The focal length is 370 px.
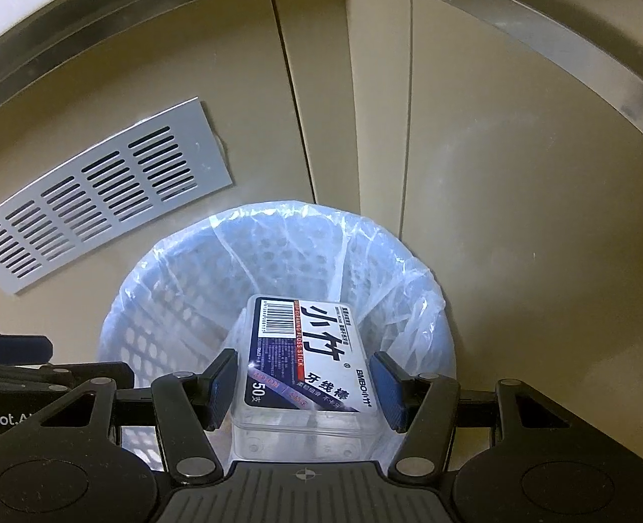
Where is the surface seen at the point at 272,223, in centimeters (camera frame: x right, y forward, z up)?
(-3.7, 28.8, 2.9)

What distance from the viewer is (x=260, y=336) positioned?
0.138m

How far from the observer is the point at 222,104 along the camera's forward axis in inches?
8.65

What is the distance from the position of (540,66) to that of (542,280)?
86mm

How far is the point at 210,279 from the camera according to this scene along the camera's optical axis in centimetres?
30.8

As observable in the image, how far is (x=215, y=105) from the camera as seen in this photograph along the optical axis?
0.218 meters

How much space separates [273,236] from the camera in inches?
11.58

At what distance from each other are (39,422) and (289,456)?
76mm

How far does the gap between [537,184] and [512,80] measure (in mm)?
39

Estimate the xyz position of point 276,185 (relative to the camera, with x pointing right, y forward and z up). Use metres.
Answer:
(-0.035, 0.294, 0.060)

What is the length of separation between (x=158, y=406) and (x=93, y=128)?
19.2 centimetres

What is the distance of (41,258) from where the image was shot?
9.37 inches

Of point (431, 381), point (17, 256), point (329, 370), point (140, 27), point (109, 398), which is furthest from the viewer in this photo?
point (17, 256)

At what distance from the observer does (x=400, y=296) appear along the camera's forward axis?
0.247 meters

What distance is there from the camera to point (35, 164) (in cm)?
18.3

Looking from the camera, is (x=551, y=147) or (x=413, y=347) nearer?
(x=551, y=147)

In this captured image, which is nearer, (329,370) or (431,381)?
(431,381)
